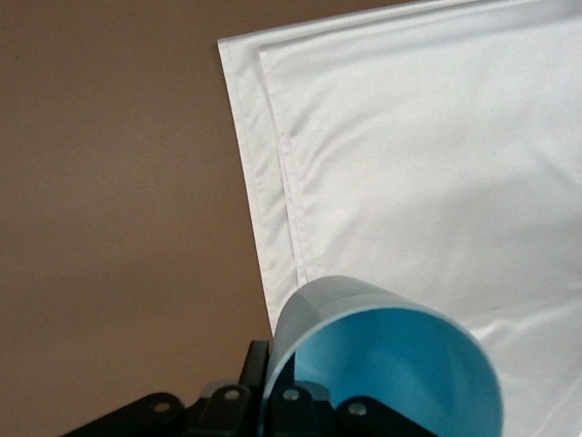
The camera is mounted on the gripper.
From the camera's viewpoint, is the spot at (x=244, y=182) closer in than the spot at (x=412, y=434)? no
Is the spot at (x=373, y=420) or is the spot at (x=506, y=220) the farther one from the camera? The spot at (x=506, y=220) is the more distant one.
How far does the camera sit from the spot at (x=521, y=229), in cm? Somewhere near 46.7 cm.
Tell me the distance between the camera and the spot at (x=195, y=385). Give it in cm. The spot at (x=195, y=385) sits about 50.3 cm away.
